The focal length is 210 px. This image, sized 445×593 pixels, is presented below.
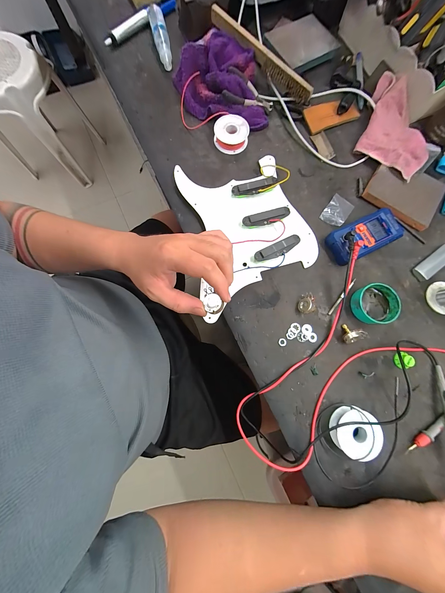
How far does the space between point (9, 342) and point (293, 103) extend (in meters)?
0.578

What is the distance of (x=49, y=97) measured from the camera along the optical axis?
1.082 metres

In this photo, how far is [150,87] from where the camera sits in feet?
1.340

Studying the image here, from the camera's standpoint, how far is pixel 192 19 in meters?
0.417

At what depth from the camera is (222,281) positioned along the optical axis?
0.227 metres

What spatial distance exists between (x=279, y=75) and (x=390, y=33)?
0.690 feet

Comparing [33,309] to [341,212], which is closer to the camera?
[33,309]

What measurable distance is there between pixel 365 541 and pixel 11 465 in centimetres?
36.6

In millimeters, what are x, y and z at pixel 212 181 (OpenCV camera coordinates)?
(-17, -201, 363)

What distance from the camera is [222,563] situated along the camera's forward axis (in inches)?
9.77

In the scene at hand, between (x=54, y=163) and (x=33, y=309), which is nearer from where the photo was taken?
(x=33, y=309)

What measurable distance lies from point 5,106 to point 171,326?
3.518ft

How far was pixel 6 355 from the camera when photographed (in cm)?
19.6

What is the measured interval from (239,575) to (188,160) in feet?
1.933

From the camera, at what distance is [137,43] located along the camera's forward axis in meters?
0.425

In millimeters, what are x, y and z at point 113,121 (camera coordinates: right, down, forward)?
(-648, -1041, 1239)

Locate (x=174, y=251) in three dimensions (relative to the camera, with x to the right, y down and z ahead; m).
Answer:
(-0.051, -0.048, 0.221)

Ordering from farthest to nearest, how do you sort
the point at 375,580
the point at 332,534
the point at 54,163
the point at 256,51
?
the point at 54,163 → the point at 256,51 → the point at 375,580 → the point at 332,534

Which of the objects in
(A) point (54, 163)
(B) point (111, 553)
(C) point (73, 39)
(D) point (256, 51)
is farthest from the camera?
(C) point (73, 39)

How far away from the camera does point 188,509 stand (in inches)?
11.71

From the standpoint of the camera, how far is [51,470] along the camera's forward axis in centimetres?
18.0

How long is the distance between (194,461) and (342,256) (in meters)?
1.046
